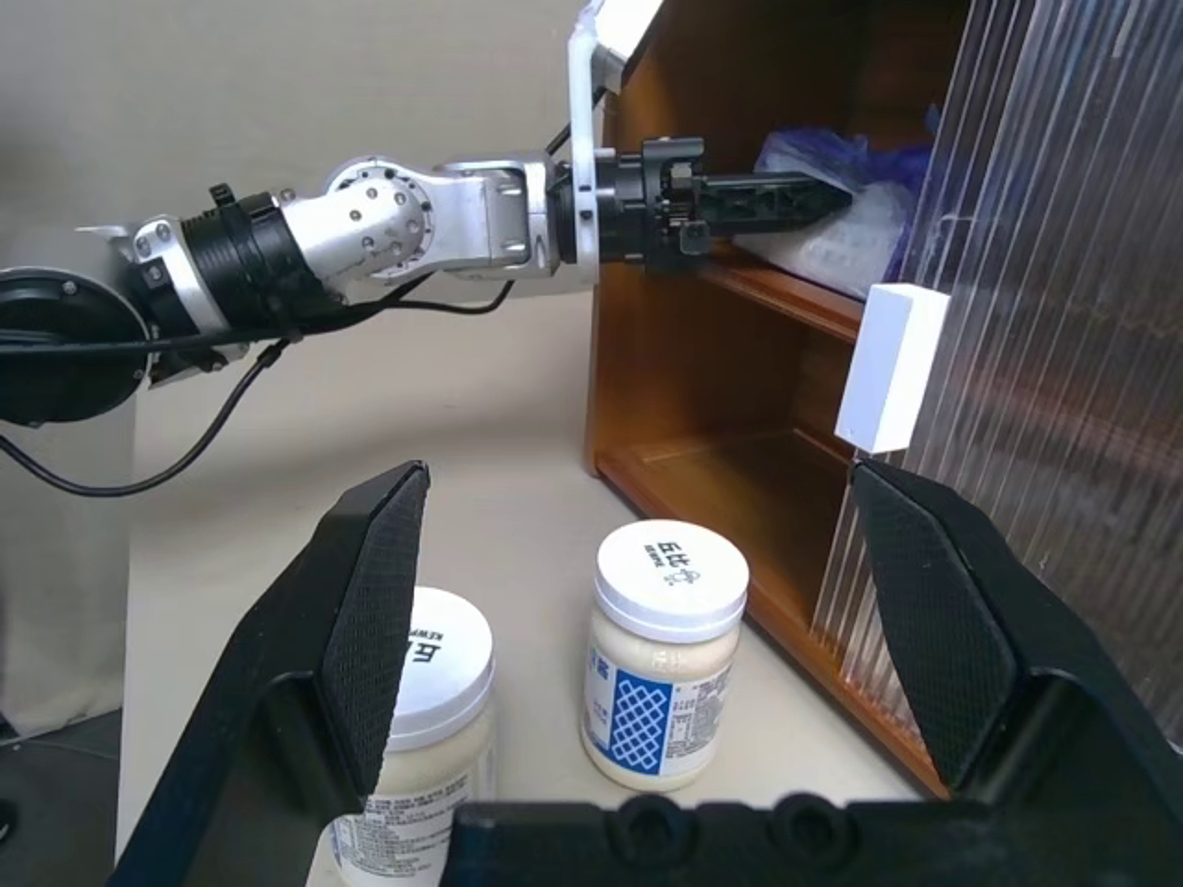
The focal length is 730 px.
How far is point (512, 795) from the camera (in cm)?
27.2
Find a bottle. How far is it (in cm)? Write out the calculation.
Position in the image: (671, 581)
Endpoints: (590, 648), (731, 663)
Size in the image = √((731 - 590)² + (663 - 648)²) = 142 px
Real size ≈ 5.0 cm
Distance = focal length · real size / size in the image = 730 · 5.0 / 142 = 25.7 cm
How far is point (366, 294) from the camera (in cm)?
38.8
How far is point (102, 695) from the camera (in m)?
1.131
